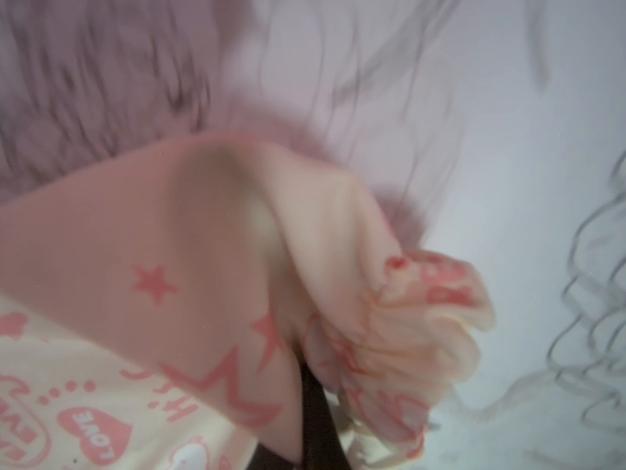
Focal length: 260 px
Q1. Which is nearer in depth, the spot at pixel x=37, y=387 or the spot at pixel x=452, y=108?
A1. the spot at pixel x=452, y=108

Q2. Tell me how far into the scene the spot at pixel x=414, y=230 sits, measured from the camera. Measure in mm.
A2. 76 millimeters

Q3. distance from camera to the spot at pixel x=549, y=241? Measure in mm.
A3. 79 millimeters

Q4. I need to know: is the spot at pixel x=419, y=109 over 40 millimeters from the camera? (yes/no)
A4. yes

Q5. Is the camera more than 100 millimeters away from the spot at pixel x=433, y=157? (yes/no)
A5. no

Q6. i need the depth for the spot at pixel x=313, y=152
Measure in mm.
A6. 67 millimeters

